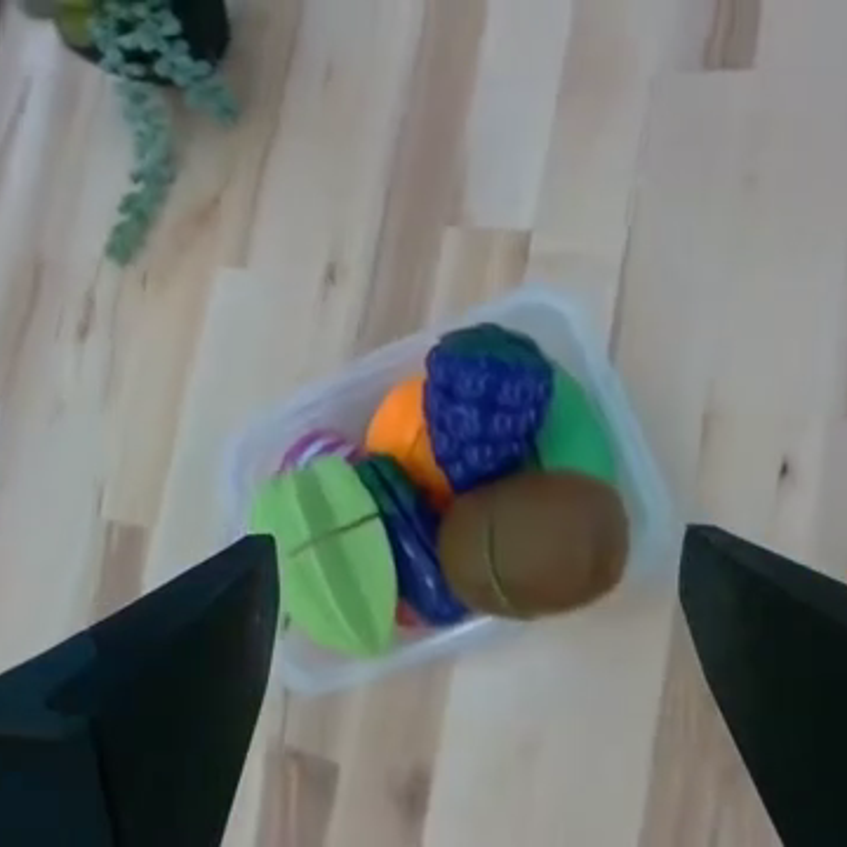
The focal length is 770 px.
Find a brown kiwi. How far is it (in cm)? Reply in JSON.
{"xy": [535, 528], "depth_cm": 25.0}
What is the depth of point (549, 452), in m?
0.291
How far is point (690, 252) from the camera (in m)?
0.337
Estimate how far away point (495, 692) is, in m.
0.332
